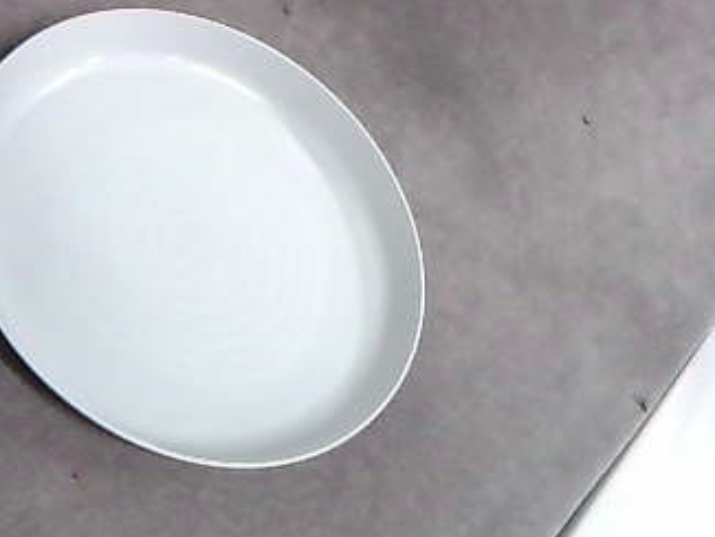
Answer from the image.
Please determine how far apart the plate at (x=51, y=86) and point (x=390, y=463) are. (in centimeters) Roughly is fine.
about 19 centimeters
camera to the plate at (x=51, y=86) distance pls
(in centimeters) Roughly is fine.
about 37 centimeters
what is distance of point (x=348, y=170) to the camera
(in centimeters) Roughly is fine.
about 43 centimeters
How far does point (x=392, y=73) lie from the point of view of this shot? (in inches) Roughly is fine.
about 19 inches
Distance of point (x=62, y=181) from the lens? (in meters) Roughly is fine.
about 0.36 meters
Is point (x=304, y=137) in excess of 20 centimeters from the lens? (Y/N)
Y
